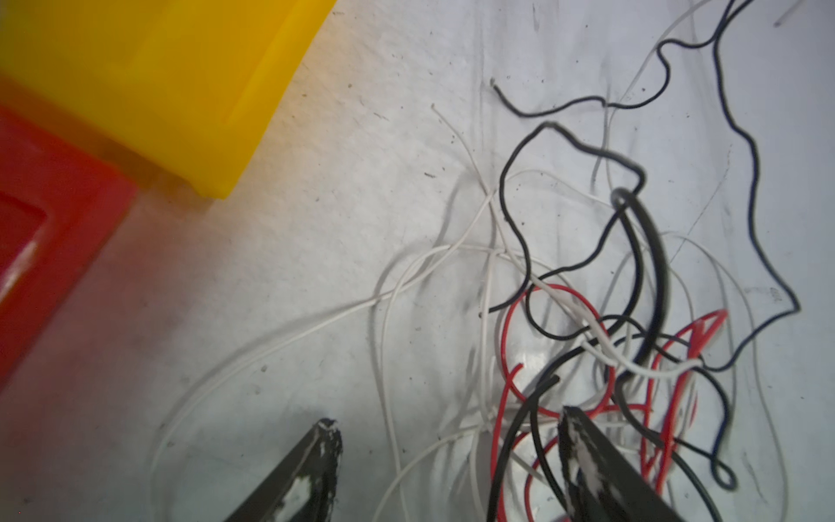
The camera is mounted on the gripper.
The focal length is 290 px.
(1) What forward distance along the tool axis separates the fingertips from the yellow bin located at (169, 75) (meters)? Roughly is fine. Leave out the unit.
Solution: 0.01
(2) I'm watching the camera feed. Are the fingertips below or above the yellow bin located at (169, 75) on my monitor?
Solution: below
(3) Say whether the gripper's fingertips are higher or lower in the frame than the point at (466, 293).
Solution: lower
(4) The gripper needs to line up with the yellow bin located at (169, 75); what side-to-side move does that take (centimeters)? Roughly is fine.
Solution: 6 to the left
